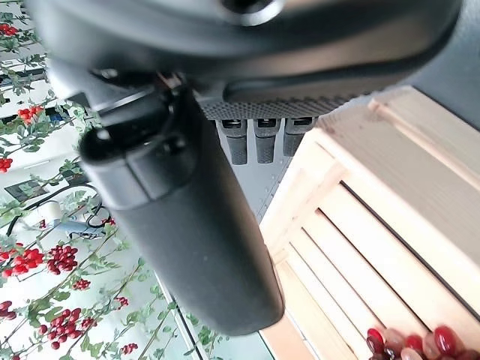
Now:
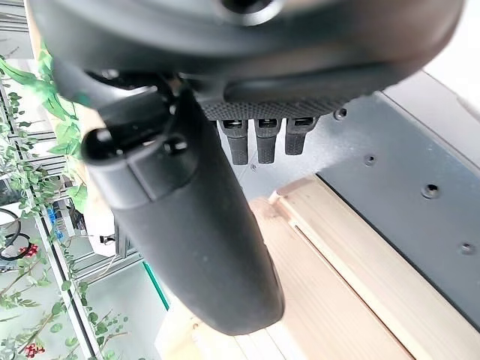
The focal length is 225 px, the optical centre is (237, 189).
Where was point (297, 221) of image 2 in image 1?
[398, 128]
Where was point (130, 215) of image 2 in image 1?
on the gripper
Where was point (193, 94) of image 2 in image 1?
on the gripper
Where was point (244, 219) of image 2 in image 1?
on the gripper
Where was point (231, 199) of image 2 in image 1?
on the gripper
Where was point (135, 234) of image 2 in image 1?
on the gripper
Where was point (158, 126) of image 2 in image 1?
on the gripper
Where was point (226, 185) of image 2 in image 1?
on the gripper
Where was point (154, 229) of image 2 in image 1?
on the gripper
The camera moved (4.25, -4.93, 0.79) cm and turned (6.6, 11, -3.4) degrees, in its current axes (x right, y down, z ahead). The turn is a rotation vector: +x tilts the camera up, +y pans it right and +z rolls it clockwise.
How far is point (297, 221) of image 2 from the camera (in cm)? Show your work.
In image 1: (398, 128)
Lens distortion: small
Corrected for the turn = (398, 128) rotated by (-6.6, -11, 3.4) degrees = (340, 167)
Disparity in y = 167 - 221 = -54 px
Pixels from centre = 167 - 189 = -22 px
Depth = (focal length · move down - pixels from centre · move ahead) / disparity = (225 · (-4.93) - (-22) · 0.79) / (-54) = (-1109.25 - (-17.38)) / (-54) = -1091.87 / (-54) = 20.2 cm
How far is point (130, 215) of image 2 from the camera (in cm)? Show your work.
In image 1: it moves with the camera, so can't triangulate
Estimated depth ≈ 5.9 cm
